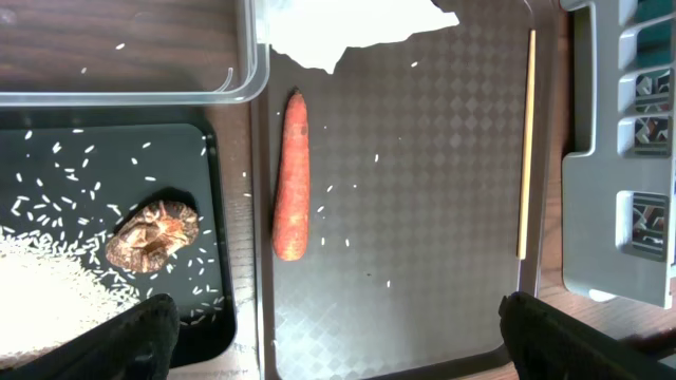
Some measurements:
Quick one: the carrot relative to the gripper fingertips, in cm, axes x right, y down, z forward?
(-4.0, -2.0, 18.0)
